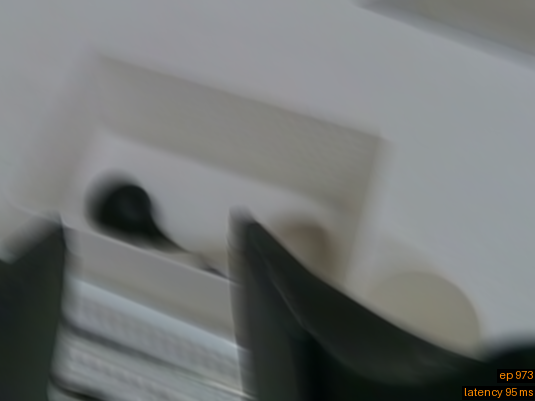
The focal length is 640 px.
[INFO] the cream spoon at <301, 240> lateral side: Right.
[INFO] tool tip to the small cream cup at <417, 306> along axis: 4 inches.
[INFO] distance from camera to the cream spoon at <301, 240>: 17 inches.
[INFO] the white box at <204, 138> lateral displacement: 1 inch right.
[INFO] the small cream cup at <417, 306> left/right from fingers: 6 inches right.
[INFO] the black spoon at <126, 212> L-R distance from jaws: 1 inch left.
